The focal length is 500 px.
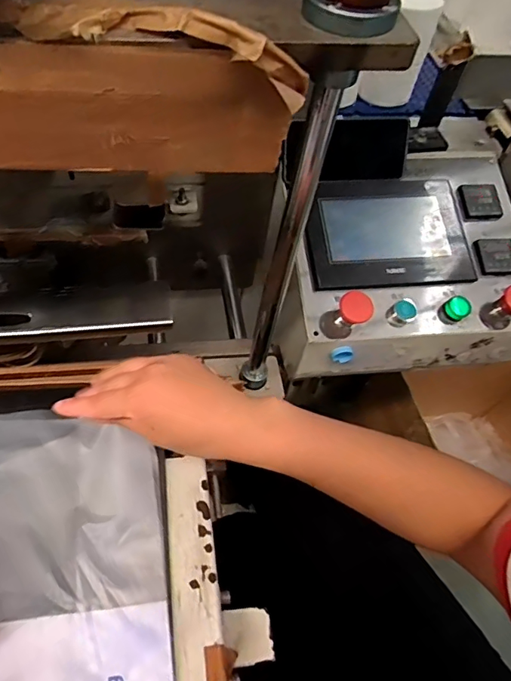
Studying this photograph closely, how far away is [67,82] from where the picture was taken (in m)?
0.256

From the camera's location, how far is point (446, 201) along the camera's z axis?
685 mm

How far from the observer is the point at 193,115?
28.7 cm

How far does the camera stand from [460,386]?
1.466 m

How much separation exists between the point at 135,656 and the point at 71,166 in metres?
0.327

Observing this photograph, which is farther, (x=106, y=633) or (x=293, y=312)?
(x=293, y=312)

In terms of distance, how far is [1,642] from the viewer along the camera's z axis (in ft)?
1.049

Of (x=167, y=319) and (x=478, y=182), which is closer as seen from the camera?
(x=167, y=319)

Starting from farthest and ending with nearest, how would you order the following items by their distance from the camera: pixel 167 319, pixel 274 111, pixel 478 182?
pixel 478 182, pixel 167 319, pixel 274 111

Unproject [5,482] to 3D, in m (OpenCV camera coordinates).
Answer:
(-0.202, 0.114, 0.381)

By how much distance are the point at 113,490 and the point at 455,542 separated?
0.267 meters

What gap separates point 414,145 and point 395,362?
0.996ft

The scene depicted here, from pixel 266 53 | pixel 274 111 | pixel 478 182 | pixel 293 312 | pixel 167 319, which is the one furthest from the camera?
pixel 478 182

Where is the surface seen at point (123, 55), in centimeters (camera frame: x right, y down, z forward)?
(-6.9, -14.6, 25.2)

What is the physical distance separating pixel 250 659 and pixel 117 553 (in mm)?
137

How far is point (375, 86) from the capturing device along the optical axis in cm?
74.8

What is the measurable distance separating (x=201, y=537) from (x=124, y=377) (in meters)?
0.144

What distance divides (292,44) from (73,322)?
0.341 meters

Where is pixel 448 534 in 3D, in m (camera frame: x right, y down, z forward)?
(0.145, 0.148, 0.392)

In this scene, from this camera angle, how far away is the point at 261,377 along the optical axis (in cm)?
60.1

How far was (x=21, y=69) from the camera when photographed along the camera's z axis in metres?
0.248

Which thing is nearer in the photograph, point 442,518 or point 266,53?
point 266,53

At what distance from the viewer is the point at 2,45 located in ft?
0.782
